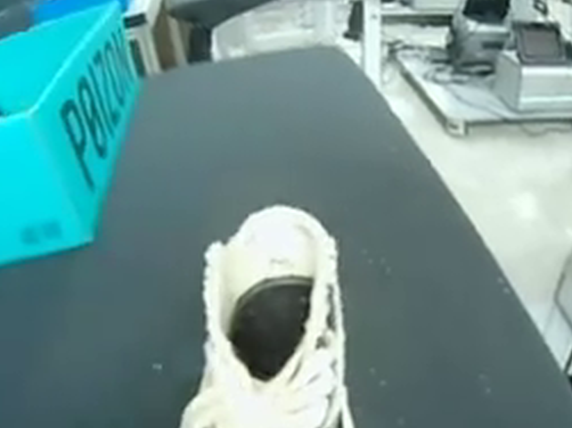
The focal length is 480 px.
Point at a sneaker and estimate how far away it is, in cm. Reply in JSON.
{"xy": [274, 408], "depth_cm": 24.0}
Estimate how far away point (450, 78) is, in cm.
207.7
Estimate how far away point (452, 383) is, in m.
0.322
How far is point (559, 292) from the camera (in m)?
1.088
